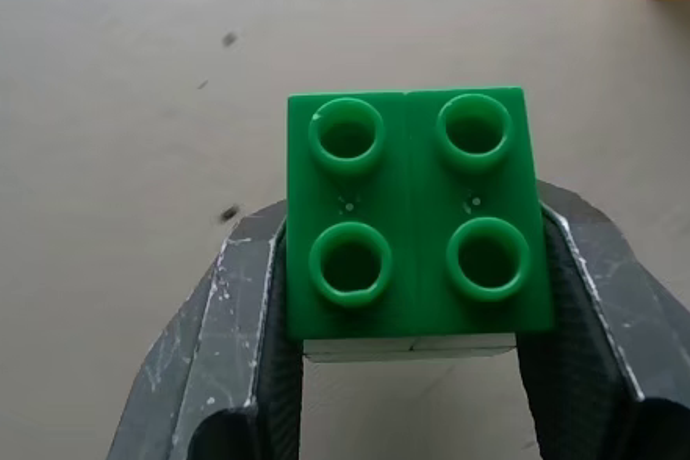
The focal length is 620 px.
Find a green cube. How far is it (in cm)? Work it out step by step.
Position in the image: (416, 235)
Edge pixels: (288, 218), (538, 210)
Span in pixels = √((538 − 288)² + (218 − 210)²) = 250 px
Physical span ≈ 3.1 cm
Distance = focal length × physical span ÷ span in pixels = 620 × 3.1 ÷ 250 = 7.7 cm
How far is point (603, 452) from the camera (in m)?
0.06
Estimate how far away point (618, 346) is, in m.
0.06
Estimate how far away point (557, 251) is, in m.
0.07
